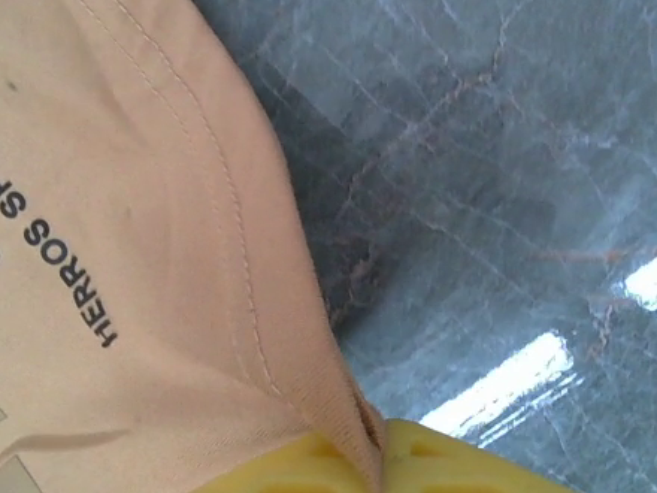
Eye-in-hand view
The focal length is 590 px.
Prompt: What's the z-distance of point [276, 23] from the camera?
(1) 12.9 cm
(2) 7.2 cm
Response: 1

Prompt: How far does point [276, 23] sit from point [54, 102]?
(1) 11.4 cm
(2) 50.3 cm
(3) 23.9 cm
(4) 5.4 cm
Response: 4

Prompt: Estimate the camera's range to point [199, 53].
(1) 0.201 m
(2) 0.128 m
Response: 2

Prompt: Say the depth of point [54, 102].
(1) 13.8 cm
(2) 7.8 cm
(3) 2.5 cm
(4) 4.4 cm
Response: 1

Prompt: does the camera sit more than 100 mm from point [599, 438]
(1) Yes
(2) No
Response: 1

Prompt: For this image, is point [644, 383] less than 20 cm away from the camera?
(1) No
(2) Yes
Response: 2

